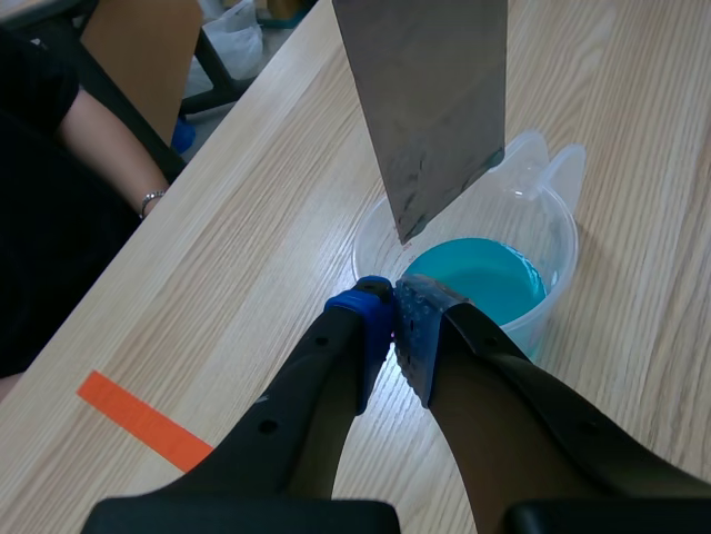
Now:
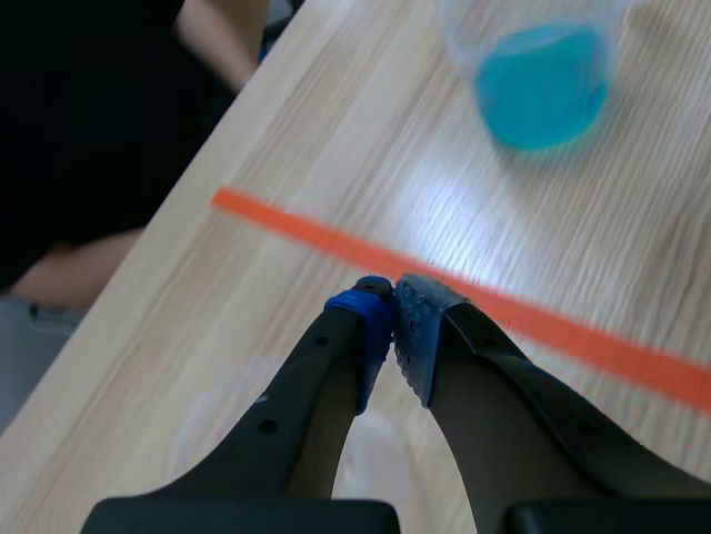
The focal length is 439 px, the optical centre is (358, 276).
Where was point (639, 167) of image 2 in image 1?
hidden
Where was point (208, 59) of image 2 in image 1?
[101, 168]
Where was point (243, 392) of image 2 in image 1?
out of view
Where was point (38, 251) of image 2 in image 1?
out of view
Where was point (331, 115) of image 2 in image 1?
[231, 293]
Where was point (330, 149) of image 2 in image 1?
[228, 341]
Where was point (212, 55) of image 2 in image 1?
[106, 164]
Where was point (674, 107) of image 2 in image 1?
[607, 351]
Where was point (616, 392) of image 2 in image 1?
out of view
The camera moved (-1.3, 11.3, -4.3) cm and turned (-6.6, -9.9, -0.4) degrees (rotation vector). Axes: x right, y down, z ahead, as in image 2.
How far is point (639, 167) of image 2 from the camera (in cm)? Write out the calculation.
In image 1: hidden, so can't triangulate
Depth: about 24.3 cm
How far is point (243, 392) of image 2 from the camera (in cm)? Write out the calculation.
In image 1: out of view, so can't triangulate
Depth: about 29.5 cm
